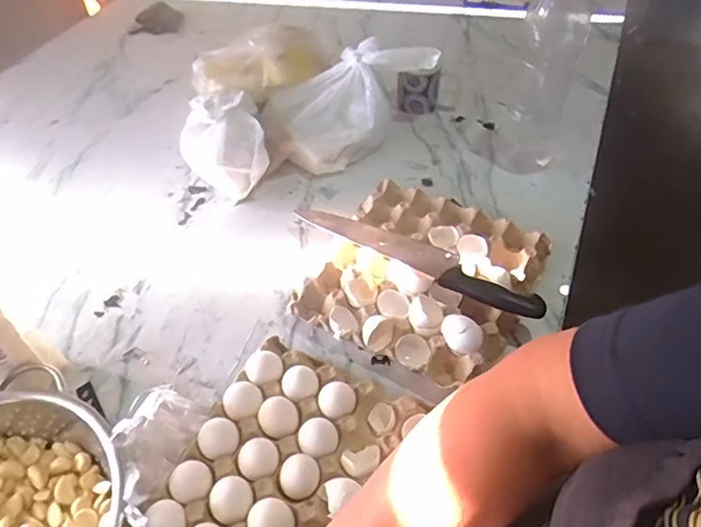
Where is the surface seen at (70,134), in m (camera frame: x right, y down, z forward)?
(-0.550, -0.253, 1.060)

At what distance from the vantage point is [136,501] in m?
0.478

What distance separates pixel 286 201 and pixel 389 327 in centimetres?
31.1

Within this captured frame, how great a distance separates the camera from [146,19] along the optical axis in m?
1.307

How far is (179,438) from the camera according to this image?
1.836 ft

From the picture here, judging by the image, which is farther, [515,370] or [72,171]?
[72,171]

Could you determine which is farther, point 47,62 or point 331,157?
point 47,62

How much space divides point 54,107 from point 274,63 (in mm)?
483

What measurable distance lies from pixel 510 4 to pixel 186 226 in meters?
0.887

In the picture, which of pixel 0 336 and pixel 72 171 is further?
pixel 72 171

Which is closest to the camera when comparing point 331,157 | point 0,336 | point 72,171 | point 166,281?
point 0,336

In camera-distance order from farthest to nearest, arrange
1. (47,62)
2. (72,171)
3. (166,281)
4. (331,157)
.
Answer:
(47,62)
(72,171)
(331,157)
(166,281)

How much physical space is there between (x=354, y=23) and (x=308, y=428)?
3.127 feet

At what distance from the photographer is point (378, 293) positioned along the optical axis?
0.699 m

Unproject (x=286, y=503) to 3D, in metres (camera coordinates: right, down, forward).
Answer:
(-0.061, 0.231, 0.520)

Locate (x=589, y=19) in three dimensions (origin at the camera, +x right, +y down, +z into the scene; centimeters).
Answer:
(47.8, -48.9, 109.1)

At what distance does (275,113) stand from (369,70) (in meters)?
0.172

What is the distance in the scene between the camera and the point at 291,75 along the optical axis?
0.950m

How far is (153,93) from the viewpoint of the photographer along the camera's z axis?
1110mm

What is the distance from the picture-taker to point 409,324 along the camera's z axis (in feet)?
2.179

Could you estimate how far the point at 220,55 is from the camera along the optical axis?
984mm

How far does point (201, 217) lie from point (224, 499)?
1.543ft

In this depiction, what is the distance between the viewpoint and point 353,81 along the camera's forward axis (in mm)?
892
